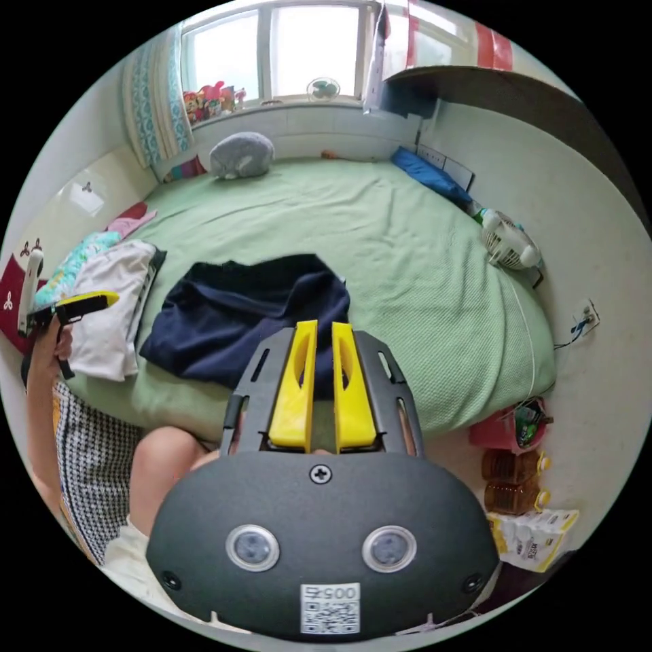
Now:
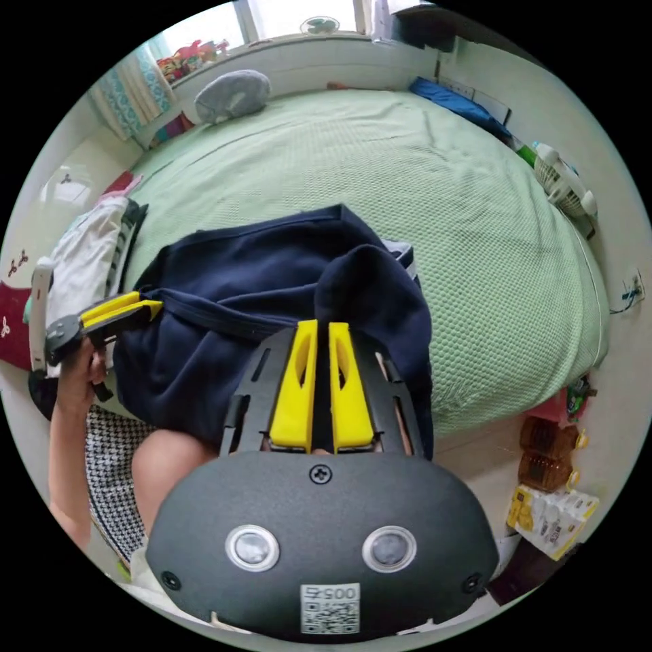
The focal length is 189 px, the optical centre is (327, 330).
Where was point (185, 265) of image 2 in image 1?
[202, 314]
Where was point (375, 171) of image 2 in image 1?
[334, 262]
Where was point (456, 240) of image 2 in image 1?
[378, 313]
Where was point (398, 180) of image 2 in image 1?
[348, 269]
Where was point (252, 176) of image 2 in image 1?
[252, 253]
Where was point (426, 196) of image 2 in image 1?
[364, 282]
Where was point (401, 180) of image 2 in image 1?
[350, 269]
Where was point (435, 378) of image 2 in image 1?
hidden
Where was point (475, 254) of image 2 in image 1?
[393, 321]
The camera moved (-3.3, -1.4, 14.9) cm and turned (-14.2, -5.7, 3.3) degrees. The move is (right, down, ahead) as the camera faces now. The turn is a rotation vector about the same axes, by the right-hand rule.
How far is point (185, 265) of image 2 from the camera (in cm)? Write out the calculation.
Match in image 1: (202, 314)
Lens distortion: too large to triangulate
Estimated depth ≈ 22.7 cm
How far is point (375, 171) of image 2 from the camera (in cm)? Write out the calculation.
Match in image 1: (334, 262)
Lens distortion: too large to triangulate
Estimated depth ≈ 23.8 cm
